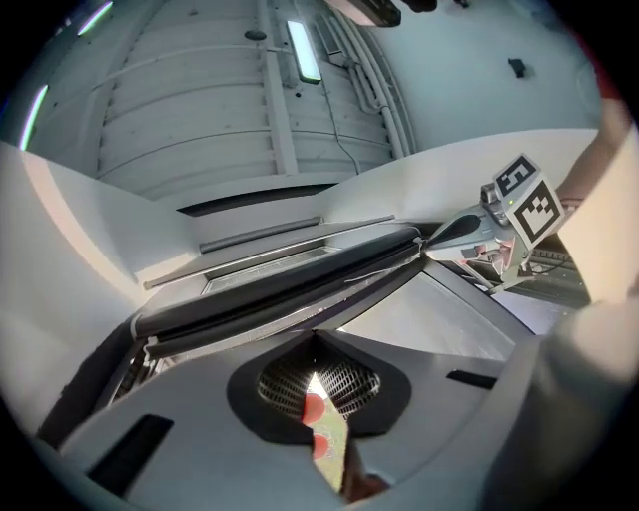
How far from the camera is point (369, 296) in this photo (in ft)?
0.903

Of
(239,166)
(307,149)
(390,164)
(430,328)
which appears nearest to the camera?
(430,328)

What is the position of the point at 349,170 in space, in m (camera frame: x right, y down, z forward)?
(0.330, -0.900, 1.434)

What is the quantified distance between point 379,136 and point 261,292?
230.9cm

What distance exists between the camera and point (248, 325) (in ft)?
0.591

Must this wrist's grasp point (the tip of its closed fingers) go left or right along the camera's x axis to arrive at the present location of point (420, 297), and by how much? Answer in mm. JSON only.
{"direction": "right", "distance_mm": 248}

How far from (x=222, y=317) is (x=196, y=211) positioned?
96.2 centimetres

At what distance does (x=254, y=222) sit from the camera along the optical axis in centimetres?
80.9

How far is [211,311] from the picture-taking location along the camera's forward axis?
177 millimetres

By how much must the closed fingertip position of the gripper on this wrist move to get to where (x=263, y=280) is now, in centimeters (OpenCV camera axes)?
(-9.1, -1.6, 11.0)

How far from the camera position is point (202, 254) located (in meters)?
0.665

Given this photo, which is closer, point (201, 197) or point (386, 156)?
point (201, 197)

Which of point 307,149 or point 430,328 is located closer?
point 430,328

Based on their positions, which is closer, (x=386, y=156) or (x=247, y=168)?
(x=247, y=168)

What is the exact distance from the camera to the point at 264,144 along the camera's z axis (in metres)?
1.040

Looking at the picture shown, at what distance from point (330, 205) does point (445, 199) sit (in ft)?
2.018

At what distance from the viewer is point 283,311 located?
0.658ft

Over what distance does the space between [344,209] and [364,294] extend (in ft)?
1.979

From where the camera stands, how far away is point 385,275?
0.294 m

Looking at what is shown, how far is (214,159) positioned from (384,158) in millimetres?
1900

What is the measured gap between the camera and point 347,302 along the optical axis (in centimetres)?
24.8

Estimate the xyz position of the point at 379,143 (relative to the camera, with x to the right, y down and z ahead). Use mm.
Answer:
(793, -1459, 1600)

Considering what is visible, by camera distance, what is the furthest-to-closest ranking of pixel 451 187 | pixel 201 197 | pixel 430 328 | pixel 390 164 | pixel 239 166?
pixel 239 166, pixel 201 197, pixel 390 164, pixel 451 187, pixel 430 328

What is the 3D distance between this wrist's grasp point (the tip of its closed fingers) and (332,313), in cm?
13.2

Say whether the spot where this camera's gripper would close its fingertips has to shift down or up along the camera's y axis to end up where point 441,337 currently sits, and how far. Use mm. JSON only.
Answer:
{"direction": "down", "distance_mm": 116}

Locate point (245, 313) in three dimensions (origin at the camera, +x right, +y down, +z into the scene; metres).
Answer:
(-0.100, 0.079, 0.189)

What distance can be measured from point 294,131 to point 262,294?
1.500 metres
